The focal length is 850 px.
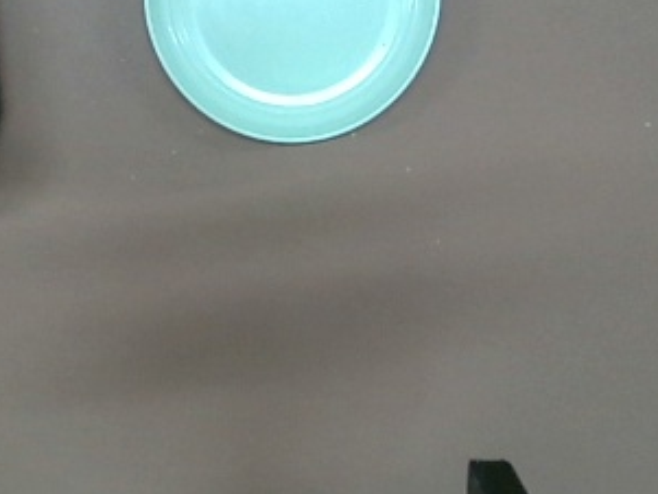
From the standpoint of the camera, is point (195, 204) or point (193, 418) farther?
point (193, 418)

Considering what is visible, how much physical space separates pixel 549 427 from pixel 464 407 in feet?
0.231

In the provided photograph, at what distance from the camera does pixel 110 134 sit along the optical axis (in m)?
0.593

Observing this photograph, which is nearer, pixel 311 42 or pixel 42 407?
pixel 311 42

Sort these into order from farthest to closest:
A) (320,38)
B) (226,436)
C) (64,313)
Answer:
1. (226,436)
2. (64,313)
3. (320,38)

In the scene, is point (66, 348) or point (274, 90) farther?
point (66, 348)

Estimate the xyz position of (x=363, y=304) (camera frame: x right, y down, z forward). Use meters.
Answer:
(0.025, 0.042, 0.648)

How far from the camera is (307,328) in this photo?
650 mm

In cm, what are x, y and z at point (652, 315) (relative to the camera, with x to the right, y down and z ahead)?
(24.6, 5.1, 67.1)

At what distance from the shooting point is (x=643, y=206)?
0.645m

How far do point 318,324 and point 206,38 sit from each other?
229 millimetres

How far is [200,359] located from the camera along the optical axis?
25.56 inches

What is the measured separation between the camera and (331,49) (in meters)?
0.581

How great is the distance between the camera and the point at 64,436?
658mm

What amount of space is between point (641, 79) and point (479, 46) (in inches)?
4.78

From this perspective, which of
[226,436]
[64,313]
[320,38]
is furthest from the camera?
[226,436]

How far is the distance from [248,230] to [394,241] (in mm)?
109

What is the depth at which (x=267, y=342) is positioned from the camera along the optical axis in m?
0.650

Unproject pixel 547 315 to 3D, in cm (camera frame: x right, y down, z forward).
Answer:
(16.5, 5.0, 66.4)

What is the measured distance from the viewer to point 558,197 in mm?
637

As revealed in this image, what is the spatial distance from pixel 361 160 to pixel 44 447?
0.329 metres

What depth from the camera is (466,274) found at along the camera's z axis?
648 mm

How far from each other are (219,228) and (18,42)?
19.4cm
